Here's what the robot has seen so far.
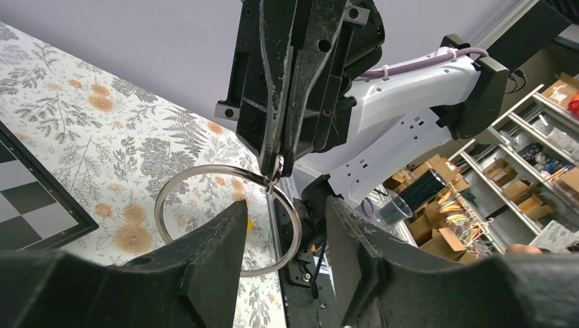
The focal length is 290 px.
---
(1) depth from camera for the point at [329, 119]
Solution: Its depth is about 7.8in.
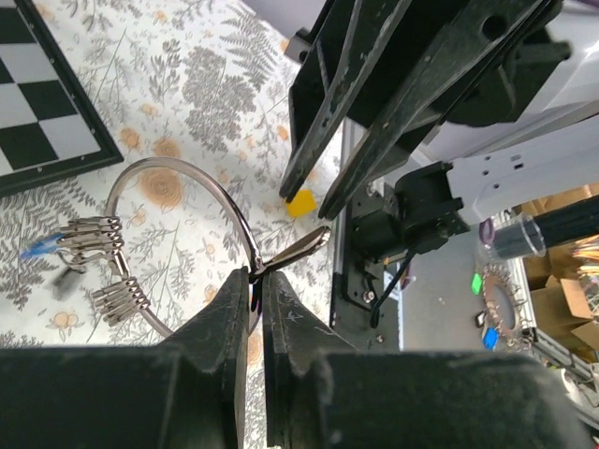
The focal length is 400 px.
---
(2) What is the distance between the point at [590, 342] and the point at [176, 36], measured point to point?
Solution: Roughly 122.2in in a straight line.
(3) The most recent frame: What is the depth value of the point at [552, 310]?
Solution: 104.9in.
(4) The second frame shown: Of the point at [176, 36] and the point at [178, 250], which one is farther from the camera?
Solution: My answer is the point at [176, 36].
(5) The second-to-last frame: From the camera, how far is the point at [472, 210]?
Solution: 138.7in from the camera.
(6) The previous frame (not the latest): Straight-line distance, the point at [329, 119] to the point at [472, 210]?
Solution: Best guess: 157.9in.
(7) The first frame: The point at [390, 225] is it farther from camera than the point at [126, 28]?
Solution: Yes.
